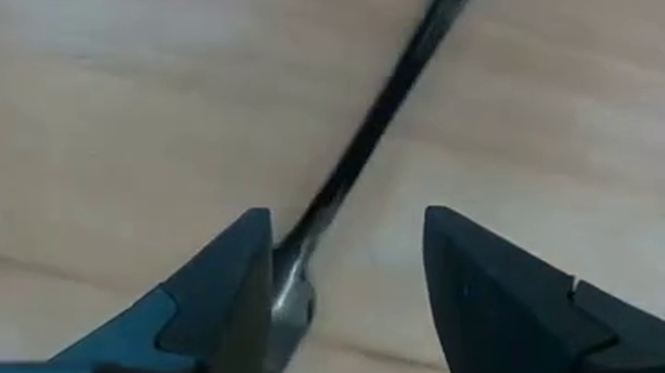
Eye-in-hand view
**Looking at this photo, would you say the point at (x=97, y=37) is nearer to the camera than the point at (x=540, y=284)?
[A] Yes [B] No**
B

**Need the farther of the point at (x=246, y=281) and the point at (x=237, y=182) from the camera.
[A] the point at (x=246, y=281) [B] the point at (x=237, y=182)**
B

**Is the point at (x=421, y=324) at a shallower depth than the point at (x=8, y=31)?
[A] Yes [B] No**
B

